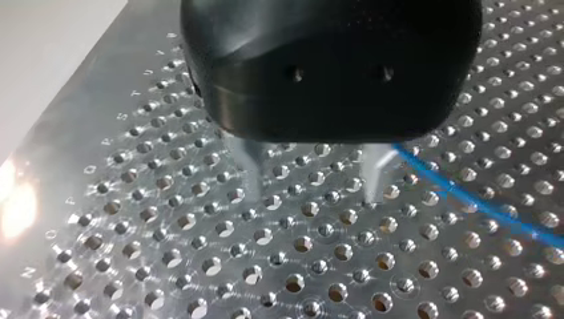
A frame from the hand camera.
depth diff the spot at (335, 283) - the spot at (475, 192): -0.03 m
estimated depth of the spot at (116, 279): 0.19 m
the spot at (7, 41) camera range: 0.31 m
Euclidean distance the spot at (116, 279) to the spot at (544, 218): 0.21 m
